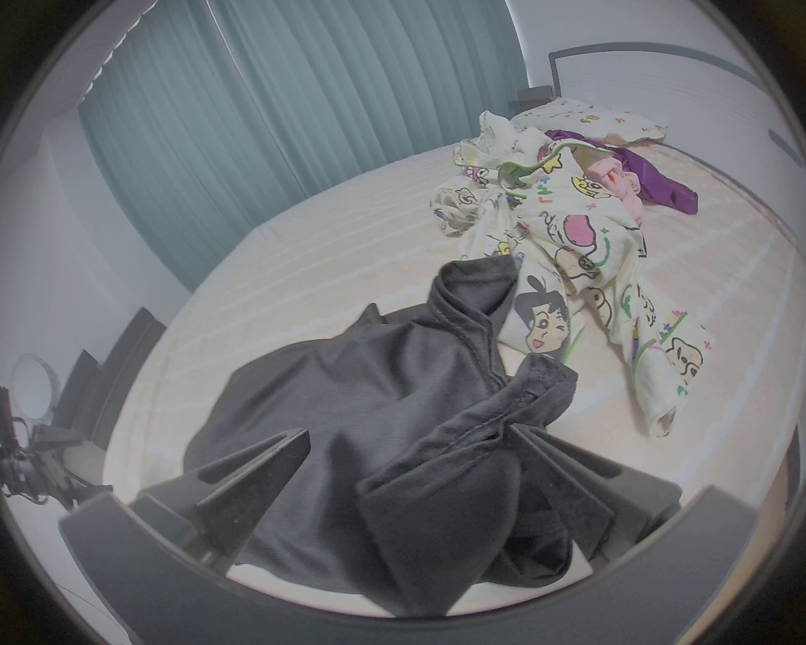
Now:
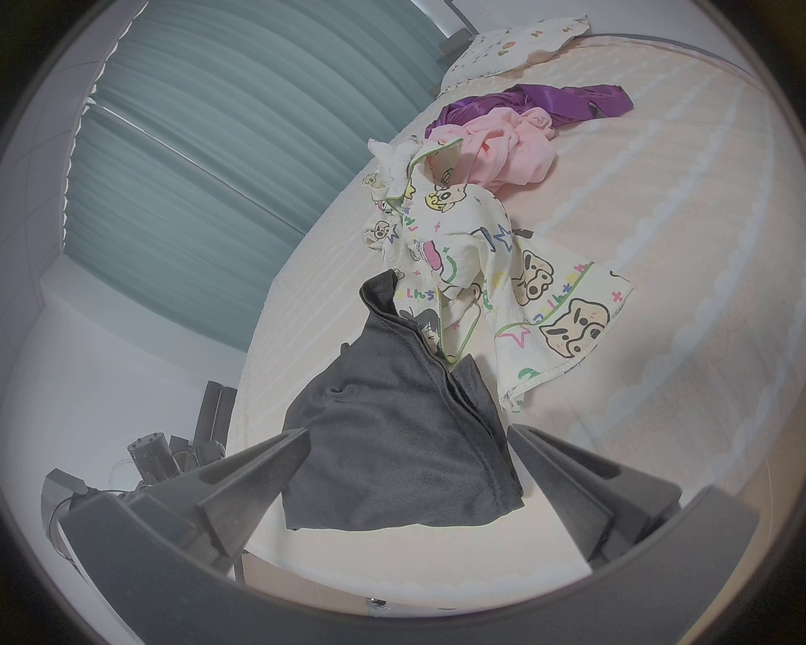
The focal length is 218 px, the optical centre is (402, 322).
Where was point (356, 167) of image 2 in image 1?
[390, 157]
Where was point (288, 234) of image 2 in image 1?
[292, 190]
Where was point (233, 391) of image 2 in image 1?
[162, 327]
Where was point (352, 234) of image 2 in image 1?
[383, 205]
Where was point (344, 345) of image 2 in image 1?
[370, 310]
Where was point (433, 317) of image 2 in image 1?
[561, 302]
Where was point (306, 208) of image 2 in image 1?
[322, 174]
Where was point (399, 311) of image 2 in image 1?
[525, 281]
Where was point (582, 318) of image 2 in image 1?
[683, 356]
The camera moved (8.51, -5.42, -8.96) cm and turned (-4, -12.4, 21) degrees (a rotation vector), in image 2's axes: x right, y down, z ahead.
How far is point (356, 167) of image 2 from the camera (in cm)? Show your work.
Match in image 1: (390, 157)
Lens distortion: too large to triangulate
Estimated depth ≈ 125.8 cm
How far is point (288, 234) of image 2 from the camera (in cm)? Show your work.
Match in image 1: (292, 190)
Lens distortion: too large to triangulate
Estimated depth ≈ 147.6 cm
